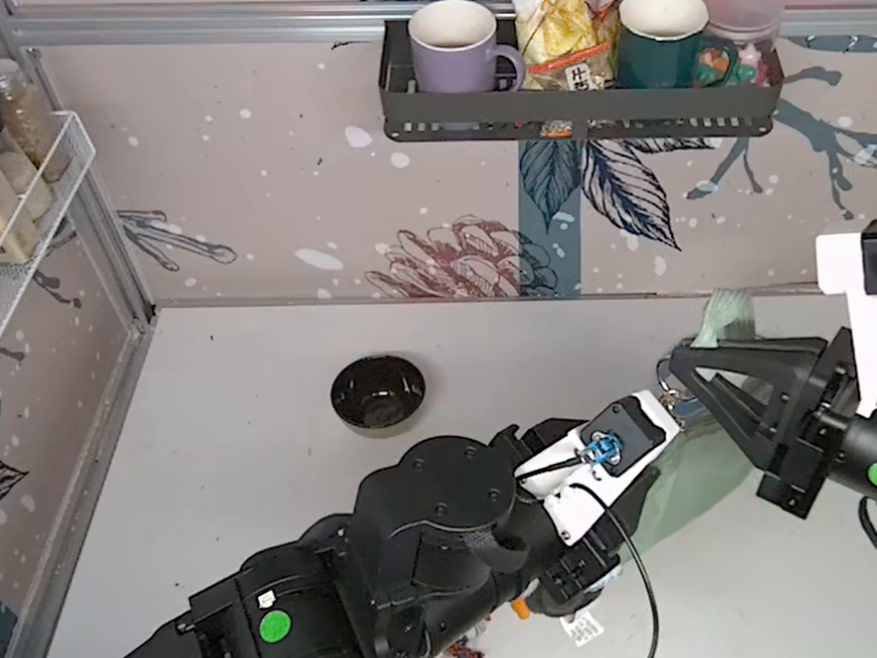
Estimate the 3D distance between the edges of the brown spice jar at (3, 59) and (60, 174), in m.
0.120
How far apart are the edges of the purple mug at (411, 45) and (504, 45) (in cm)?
8.7
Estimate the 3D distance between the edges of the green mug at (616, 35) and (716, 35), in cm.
9.7
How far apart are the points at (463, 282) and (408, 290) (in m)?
0.079
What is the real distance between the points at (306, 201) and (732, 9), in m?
0.583
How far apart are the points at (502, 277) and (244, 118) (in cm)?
40.1
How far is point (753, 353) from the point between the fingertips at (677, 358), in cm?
4.5
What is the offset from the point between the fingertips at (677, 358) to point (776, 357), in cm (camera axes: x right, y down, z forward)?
4.5, 0.0, -3.7
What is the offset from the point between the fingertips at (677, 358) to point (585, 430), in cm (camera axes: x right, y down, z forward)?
-5.6, 3.8, -4.3
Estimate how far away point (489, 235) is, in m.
1.218
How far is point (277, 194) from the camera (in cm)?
116.8
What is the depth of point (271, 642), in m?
0.417
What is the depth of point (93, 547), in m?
1.001
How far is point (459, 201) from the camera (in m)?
1.182
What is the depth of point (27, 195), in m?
0.822
